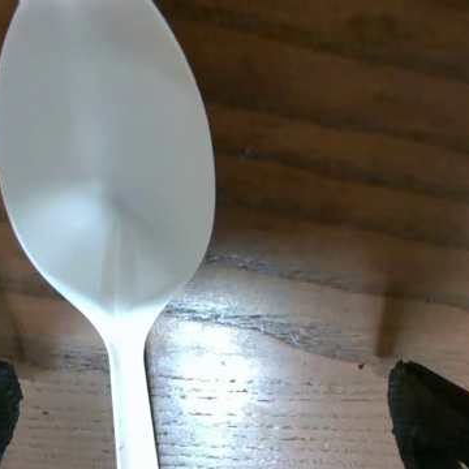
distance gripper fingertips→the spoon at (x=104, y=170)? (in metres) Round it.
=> About 0.05 m straight-line.
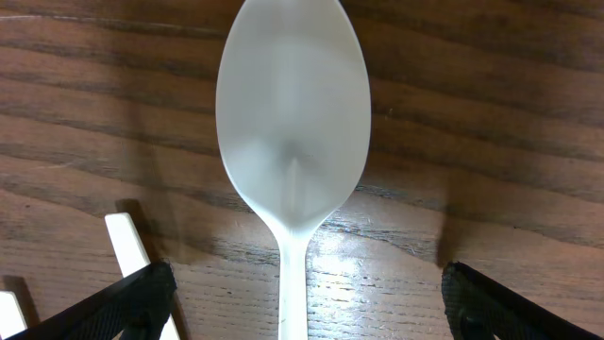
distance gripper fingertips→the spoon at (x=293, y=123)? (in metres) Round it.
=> About 0.05 m straight-line.
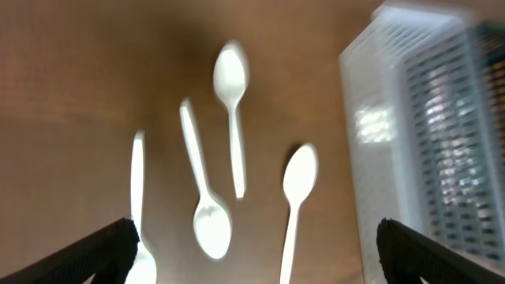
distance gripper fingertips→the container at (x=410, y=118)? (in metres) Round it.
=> About 0.36 m straight-line.
